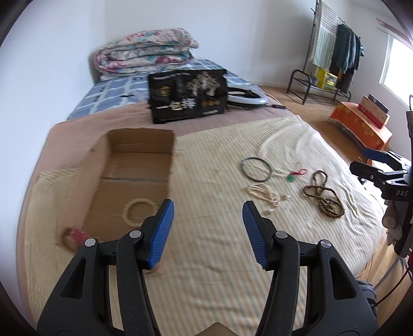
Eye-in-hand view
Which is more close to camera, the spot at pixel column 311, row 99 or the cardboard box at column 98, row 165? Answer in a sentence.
In the depth comparison of the spot at pixel column 311, row 99 and the cardboard box at column 98, row 165, the closer one is the cardboard box at column 98, row 165.
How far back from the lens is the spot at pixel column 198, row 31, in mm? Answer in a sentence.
The camera sees the spot at pixel column 198, row 31 at a depth of 1182 mm.
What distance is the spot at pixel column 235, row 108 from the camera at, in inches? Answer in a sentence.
The depth of the spot at pixel column 235, row 108 is 21.3 in.
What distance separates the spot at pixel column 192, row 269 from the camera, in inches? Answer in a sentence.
From where the picture was taken, the spot at pixel column 192, row 269 is about 7.5 in away.
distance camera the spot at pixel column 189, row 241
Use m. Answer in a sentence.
From where the picture was taken, the spot at pixel column 189, row 241 is about 0.221 m away.
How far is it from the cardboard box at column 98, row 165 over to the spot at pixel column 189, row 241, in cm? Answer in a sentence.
The estimated distance from the spot at pixel column 189, row 241 to the cardboard box at column 98, row 165 is 23.4 cm.
